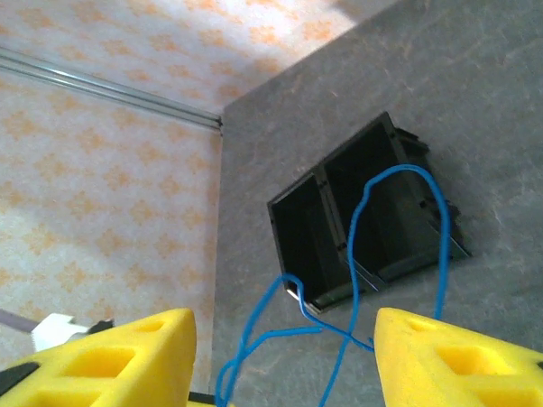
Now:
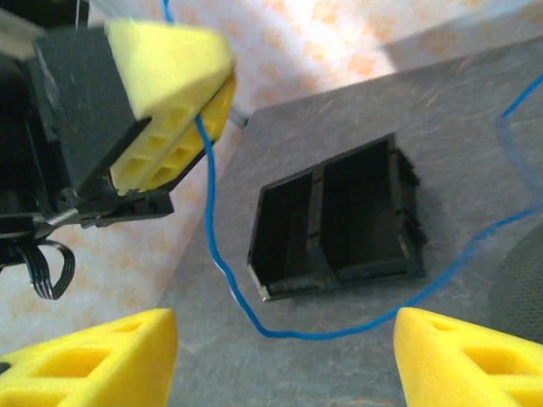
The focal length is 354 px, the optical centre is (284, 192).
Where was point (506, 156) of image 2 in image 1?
[514, 94]
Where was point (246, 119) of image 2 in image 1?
[218, 119]
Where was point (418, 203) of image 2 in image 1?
[434, 171]
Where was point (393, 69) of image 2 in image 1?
[353, 23]
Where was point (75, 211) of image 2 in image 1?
moved
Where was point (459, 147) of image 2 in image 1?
[457, 96]
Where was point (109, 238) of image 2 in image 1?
[141, 294]
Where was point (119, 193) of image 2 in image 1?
out of view
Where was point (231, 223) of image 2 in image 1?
[249, 236]
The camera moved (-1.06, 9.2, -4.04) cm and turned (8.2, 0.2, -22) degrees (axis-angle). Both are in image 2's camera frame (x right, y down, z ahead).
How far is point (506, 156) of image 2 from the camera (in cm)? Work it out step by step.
Same point in image 1: (514, 94)
Lens distortion: small
Corrected for the turn = (514, 94) rotated by (-8.2, -0.2, 22) degrees = (520, 236)
Shift in y = 236 - 156 = 80 px
Pixels from centre = 236 - 192 = 44 px
Depth = (focal length · move down - pixels from centre · move ahead) / shift = (354 · 9.2 - 44 · (-4.04)) / 80 = (3256.8 - (-177.76)) / 80 = 3434.56 / 80 = 42.9 cm
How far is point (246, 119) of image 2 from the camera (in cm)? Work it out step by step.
Same point in image 1: (218, 119)
Lens distortion: small
Corrected for the turn = (218, 119) rotated by (-8.2, -0.2, 22) degrees = (240, 150)
Shift in y = 150 - 119 = 31 px
Pixels from centre = 150 - 192 = -42 px
Depth = (focal length · move down - pixels from centre · move ahead) / shift = (354 · 9.2 - (-42) · (-4.04)) / 31 = (3256.8 - 169.68) / 31 = 3087.12 / 31 = 99.6 cm
